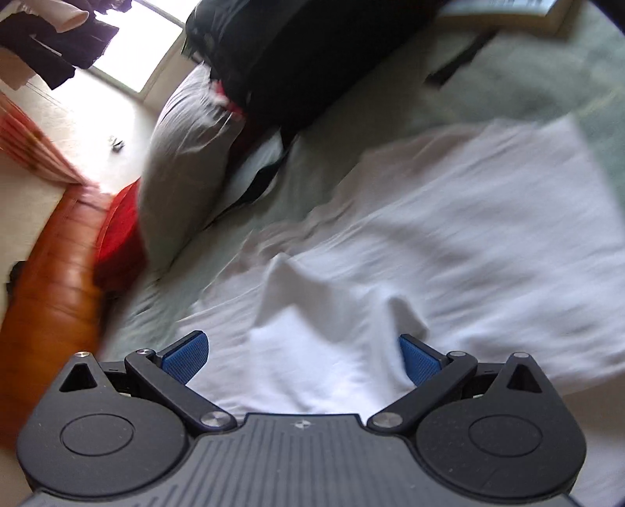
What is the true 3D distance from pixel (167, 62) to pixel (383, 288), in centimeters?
Between pixel (167, 62) and pixel (383, 288), the distance is 249.4 centimeters.
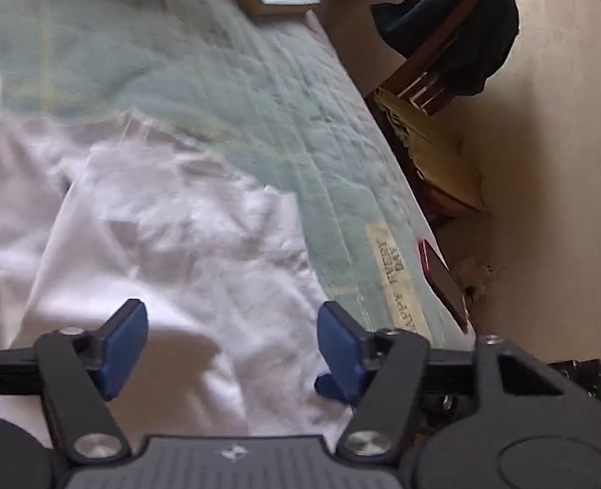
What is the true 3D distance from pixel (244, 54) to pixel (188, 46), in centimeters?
Between pixel (244, 54) and pixel (188, 46), the distance is 11.0 centimeters.
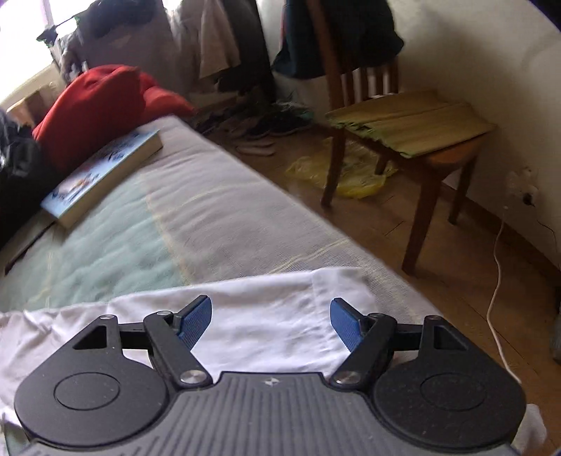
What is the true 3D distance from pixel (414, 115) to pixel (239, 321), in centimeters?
Between pixel (414, 115) and pixel (239, 321), the distance is 73.6 centimeters.
